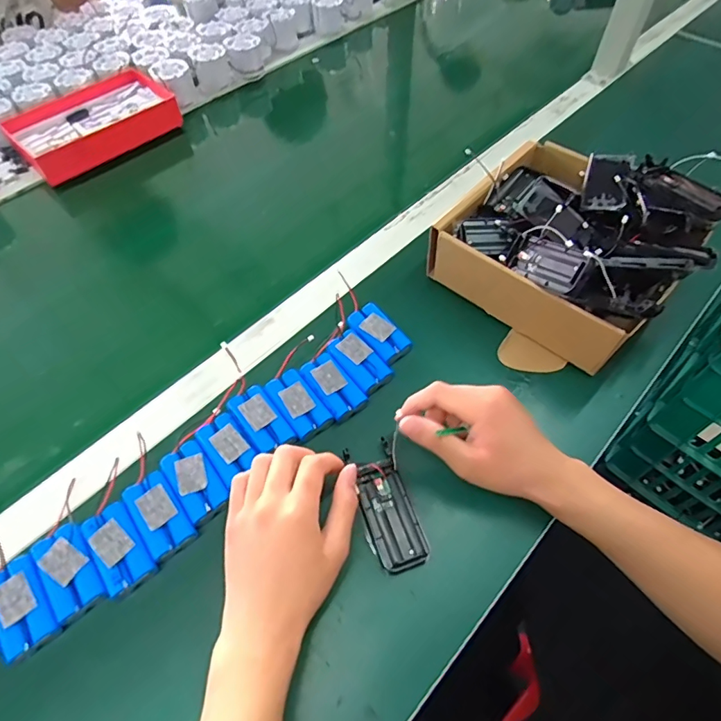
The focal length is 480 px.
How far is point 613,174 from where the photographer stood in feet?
1.55

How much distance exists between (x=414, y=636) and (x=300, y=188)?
1366 millimetres

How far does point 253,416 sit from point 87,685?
226 millimetres

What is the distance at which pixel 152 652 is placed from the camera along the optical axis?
1.147ft

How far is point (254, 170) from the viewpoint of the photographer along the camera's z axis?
1430 millimetres

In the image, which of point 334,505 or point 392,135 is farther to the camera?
point 392,135

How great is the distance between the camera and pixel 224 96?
2.644 feet

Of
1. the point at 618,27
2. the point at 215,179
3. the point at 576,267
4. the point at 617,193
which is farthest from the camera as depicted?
the point at 215,179

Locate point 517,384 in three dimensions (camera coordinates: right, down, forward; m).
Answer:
(0.154, 0.023, 0.466)

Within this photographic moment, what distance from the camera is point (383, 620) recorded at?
358 mm

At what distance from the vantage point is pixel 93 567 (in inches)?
14.33

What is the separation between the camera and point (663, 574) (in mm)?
366

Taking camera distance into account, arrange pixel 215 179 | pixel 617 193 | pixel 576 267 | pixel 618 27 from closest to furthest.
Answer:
1. pixel 576 267
2. pixel 617 193
3. pixel 618 27
4. pixel 215 179

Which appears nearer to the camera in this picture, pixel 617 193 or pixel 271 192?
pixel 617 193

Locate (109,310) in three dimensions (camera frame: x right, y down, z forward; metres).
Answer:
(-0.832, -0.164, 1.573)

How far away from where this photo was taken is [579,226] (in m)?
0.47

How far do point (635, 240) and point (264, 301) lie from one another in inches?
56.92

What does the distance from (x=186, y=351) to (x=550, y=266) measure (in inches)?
60.48

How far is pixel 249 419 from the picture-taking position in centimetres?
42.7

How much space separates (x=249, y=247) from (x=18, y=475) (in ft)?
3.13

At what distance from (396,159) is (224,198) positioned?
549 mm

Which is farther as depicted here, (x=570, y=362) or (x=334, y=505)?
(x=570, y=362)

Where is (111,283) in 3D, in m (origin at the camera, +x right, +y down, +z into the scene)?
(-0.808, -0.248, 1.540)
